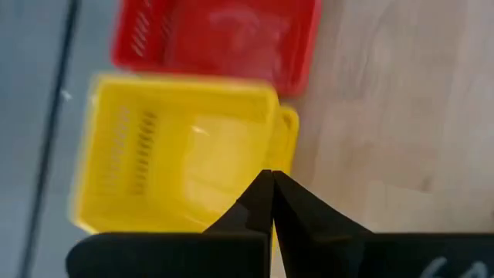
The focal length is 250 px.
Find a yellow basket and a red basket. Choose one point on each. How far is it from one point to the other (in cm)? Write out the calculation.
Yellow basket: at (186, 134), depth: about 23.1 cm
Red basket: at (244, 38), depth: about 22.7 cm
Gap in the image plane: about 10.2 cm
Depth gap = 23.1 - 22.7 = 0.4 cm
Straight-line distance = sqrt(gap in the image plane^2 + depth gap^2) = sqrt(10.2^2 + 0.4^2) = 10.2 cm
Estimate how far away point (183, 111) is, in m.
0.228
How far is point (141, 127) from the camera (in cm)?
22.3
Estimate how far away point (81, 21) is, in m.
1.020
